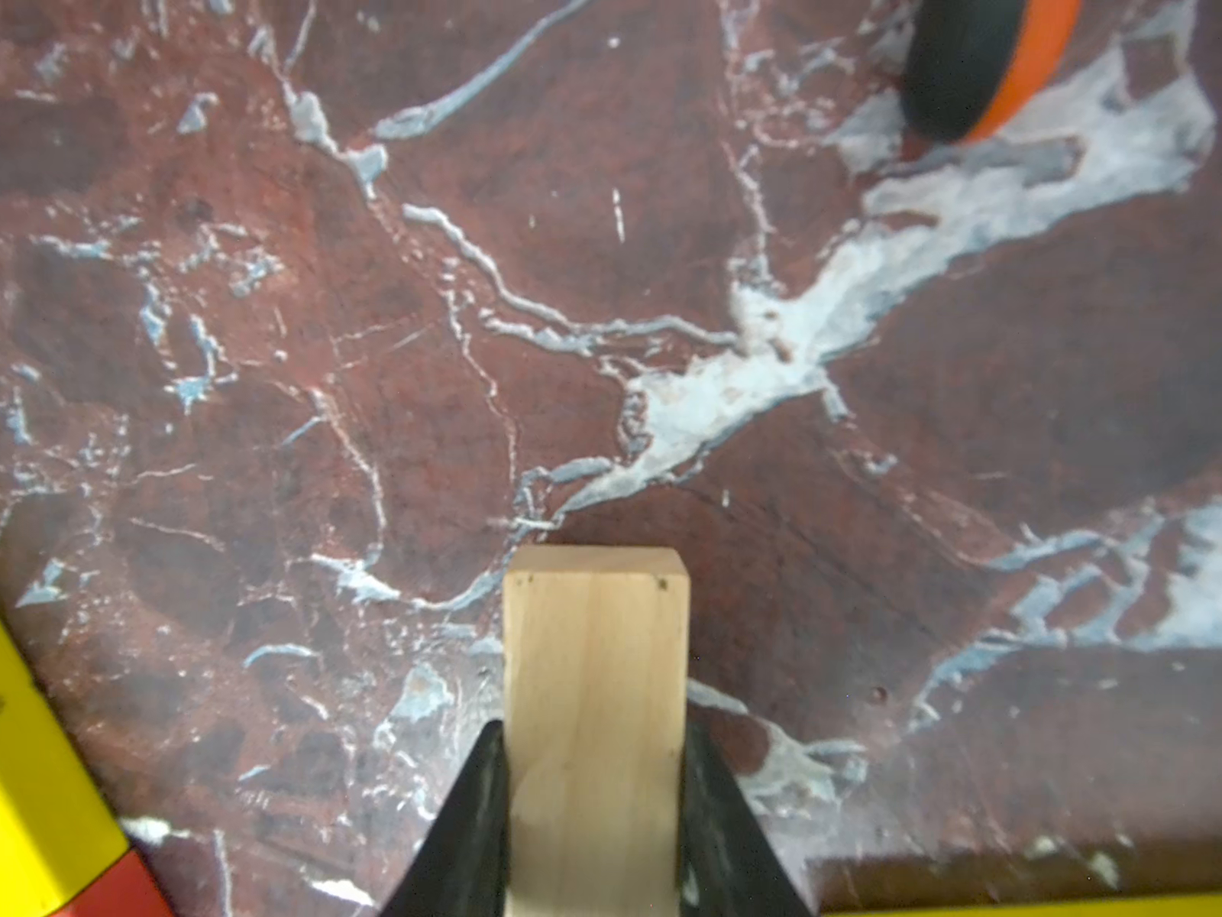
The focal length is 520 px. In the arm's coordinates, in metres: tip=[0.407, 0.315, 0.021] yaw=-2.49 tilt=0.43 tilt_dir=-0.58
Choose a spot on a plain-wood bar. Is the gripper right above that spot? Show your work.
Plain-wood bar: at (593, 636)
Spot straight below the gripper: (592, 744)
Gap right in the image: about 0.002 m
Gap up in the image: about 0.025 m
Image right, in the arm's axes = (cos(yaw), sin(yaw)) = (cos(-2.49), sin(-2.49)) = (-0.795, -0.606)
Image up, in the arm's axes = (-sin(yaw), cos(yaw)) = (0.606, -0.795)
Move = gap right * image right + gap up * image up = 0.002 * (-0.795, -0.606) + 0.025 * (0.606, -0.795) = (0.014, -0.021) m
Target = tip + move = (0.407, 0.315) + (0.014, -0.021) = (0.421, 0.294) m
Length of the move = sqrt(0.014^2 + (-0.021)^2) = 0.025 m
Lined up (within 0.02 m)? 0.025 >= 0.02, so no
